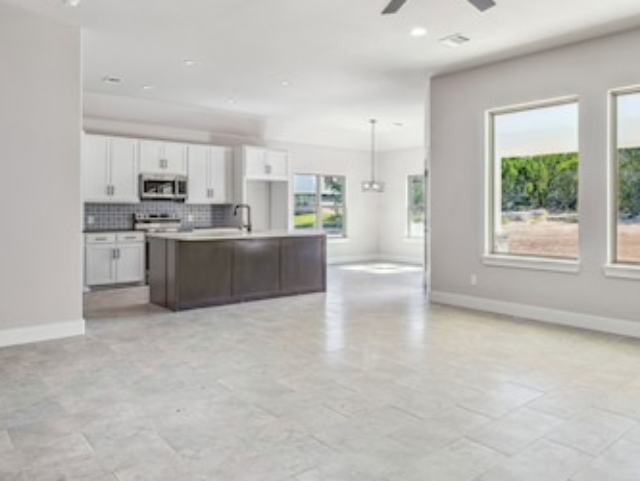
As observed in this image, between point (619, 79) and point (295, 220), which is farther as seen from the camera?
point (295, 220)

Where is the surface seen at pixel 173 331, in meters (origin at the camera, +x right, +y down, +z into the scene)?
(-1.40, 0.89, 5.51)

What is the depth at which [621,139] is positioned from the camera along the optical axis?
4855 millimetres

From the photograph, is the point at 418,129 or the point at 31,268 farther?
the point at 418,129

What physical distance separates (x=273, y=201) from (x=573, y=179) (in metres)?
6.42

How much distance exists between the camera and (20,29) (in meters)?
5.02

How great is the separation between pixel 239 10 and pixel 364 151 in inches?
301

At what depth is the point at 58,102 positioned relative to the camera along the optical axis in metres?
5.22

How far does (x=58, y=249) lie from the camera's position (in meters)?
5.31

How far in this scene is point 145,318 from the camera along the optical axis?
20.4 feet

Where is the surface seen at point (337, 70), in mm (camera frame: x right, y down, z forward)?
(247, -2148, 6570)

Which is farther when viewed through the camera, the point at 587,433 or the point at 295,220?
the point at 295,220

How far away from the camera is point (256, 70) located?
22.0ft

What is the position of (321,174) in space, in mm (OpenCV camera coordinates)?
(103, -1462, 11503)

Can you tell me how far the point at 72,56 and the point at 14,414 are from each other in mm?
3377

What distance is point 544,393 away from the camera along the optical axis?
3341 millimetres

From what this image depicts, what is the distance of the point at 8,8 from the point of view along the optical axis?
492 centimetres

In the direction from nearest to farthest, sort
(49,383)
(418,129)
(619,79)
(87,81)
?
(49,383) < (619,79) < (87,81) < (418,129)

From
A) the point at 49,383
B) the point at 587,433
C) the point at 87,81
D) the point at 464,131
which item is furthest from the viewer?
the point at 87,81

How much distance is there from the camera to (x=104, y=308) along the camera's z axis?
6867mm

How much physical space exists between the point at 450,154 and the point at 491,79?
1.05 metres

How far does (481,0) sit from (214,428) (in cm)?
308

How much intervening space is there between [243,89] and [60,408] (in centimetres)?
540
